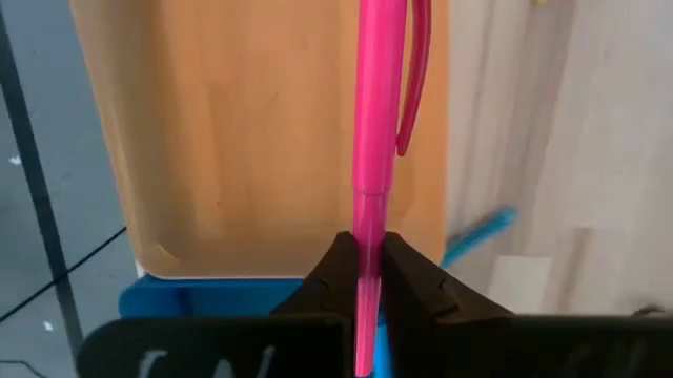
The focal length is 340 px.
Would the surface at (570, 256) be more than 54 cm from the camera in this shot?
Nope.
So how far away from us is the surface at (320, 95) in this picture? No need to be exact.
It's roughly 23 cm from the lens.
Checking: how far is the orange tray at (242, 137) from my camera right now? No need to be exact.
24 cm, roughly.
